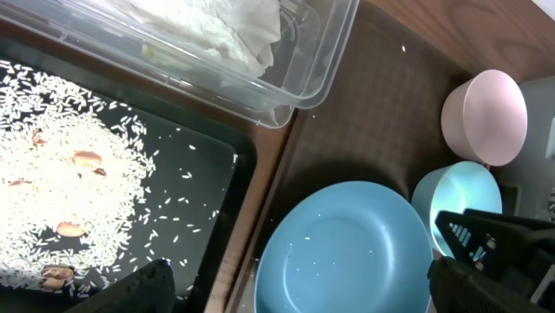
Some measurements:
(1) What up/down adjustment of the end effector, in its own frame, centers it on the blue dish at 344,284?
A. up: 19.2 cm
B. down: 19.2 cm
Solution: B
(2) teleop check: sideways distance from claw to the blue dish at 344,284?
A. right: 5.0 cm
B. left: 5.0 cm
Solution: A
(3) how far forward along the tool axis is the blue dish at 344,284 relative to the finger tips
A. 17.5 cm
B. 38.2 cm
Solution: A
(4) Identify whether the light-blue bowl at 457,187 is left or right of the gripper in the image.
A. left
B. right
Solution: B
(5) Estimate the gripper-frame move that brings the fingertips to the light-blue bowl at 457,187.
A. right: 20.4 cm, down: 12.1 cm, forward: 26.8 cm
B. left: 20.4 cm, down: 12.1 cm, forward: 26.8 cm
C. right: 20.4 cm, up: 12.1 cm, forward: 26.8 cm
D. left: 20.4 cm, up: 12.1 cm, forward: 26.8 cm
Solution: A
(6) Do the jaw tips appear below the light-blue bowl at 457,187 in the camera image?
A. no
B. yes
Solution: B
